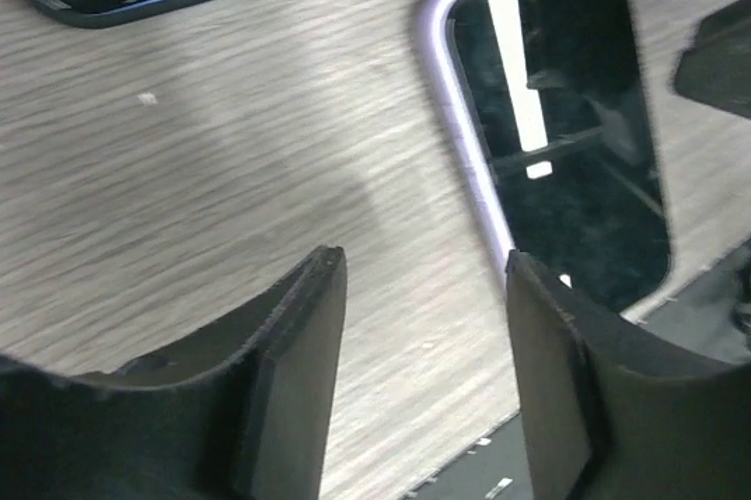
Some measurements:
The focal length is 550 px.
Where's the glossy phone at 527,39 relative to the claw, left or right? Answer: The glossy phone at 527,39? right.
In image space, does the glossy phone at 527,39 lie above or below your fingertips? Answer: The glossy phone at 527,39 appears above the fingertips in the 2D image.
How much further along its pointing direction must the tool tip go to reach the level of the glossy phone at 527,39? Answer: Roughly 0.072 meters.
